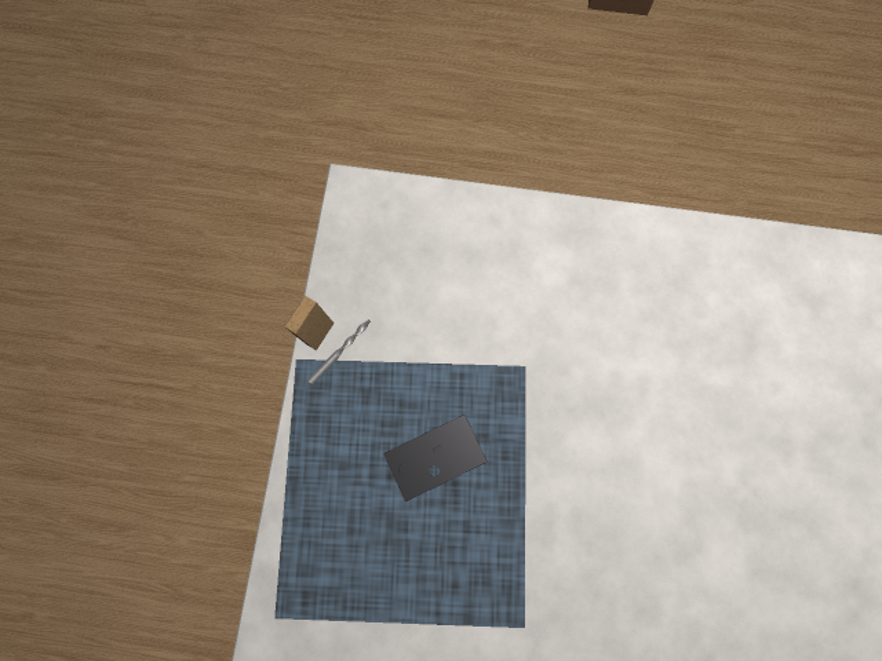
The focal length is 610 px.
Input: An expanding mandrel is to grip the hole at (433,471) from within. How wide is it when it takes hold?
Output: 1.2 centimetres
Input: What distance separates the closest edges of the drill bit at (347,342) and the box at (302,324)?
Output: 1.8 centimetres
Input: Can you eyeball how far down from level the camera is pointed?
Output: 78°
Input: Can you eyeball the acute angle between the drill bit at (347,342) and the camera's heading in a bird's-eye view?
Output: 46°
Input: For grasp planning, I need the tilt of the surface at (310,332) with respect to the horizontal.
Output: 90°
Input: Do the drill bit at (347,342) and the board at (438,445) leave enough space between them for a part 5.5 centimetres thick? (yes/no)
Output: yes
